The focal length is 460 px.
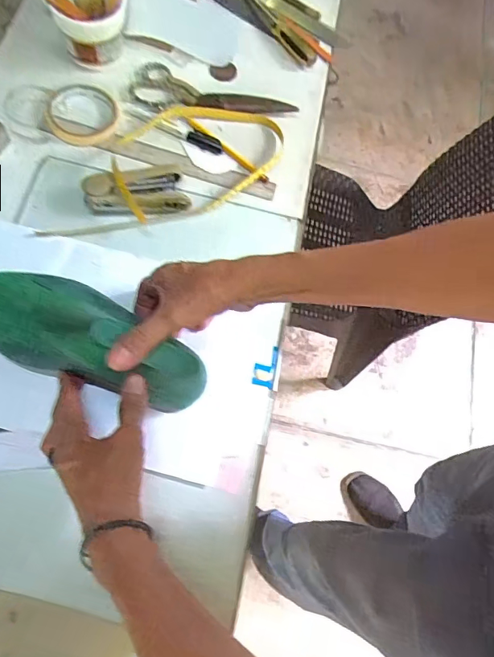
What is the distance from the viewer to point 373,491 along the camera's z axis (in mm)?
1166

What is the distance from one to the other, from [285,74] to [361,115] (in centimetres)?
100.6

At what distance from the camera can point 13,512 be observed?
482 mm

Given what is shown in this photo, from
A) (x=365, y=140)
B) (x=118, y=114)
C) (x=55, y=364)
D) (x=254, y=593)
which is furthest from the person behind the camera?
(x=365, y=140)

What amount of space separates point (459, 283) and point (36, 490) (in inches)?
18.22

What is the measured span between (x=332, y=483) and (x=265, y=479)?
17.7 cm

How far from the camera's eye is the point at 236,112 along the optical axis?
604mm

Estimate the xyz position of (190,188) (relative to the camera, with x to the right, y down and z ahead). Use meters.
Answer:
(-0.070, -0.173, 0.566)

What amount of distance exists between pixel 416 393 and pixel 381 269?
1.030m

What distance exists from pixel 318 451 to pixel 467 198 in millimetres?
709

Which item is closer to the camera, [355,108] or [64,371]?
[64,371]

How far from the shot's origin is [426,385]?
1284mm

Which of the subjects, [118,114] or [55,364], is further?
[118,114]

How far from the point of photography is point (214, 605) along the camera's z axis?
17.20 inches

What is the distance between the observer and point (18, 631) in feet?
1.292

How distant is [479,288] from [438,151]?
1.428m

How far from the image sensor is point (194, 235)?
560mm

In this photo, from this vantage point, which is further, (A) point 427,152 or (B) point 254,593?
(A) point 427,152

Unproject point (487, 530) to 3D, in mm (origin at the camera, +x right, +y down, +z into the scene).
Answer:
(243, 204, 463)

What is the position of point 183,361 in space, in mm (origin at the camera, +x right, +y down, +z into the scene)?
(-57, 30, 407)

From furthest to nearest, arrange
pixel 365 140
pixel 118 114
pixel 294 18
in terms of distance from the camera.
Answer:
pixel 365 140, pixel 294 18, pixel 118 114

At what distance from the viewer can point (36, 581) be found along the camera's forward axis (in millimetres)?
473

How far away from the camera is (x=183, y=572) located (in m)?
0.441
